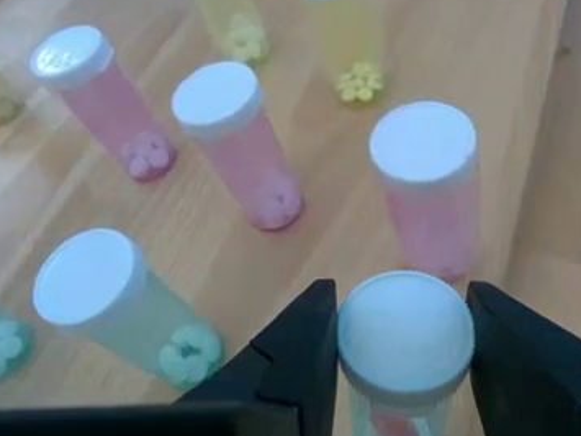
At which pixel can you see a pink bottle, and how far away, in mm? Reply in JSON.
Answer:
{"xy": [431, 218], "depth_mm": 138}

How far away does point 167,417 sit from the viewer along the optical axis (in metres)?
0.037

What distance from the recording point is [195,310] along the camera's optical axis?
0.641 ft

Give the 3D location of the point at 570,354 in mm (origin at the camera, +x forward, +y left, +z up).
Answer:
(69, -39, -19)

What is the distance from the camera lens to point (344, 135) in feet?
0.728

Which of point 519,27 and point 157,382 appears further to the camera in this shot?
point 519,27

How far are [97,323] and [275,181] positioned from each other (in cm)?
7.9

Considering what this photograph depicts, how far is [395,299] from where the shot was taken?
0.103 metres

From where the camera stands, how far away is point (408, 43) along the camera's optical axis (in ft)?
0.794

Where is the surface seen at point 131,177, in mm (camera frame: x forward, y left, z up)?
(241, 68, 17)

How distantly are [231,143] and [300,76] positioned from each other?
99mm

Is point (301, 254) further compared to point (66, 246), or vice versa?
point (301, 254)

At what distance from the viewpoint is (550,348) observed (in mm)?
71

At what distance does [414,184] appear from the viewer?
12.5 cm

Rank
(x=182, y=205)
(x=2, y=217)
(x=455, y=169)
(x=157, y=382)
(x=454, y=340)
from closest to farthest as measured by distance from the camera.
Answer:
(x=454, y=340) < (x=455, y=169) < (x=157, y=382) < (x=182, y=205) < (x=2, y=217)

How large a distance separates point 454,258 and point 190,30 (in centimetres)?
20.6

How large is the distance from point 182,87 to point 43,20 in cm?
33.1

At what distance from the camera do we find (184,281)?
0.204 metres
